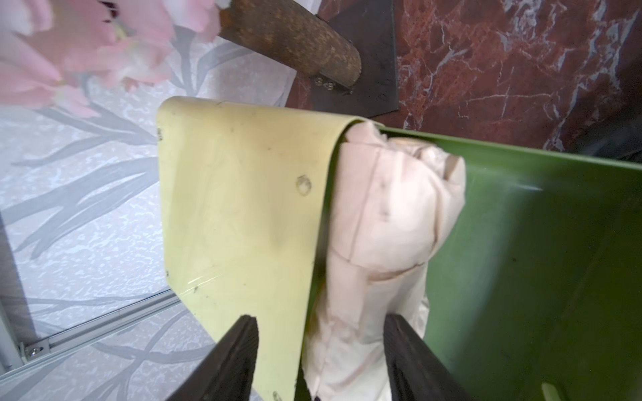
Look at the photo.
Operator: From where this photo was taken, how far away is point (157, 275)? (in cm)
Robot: 53.1 centimeters.
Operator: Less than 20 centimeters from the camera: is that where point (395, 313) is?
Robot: Yes.
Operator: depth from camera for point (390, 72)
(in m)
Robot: 0.289 meters.
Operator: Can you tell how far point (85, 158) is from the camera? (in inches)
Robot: 12.2 inches.
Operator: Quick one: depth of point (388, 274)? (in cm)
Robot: 9.1 centimeters.
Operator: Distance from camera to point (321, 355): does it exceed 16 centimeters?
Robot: No.
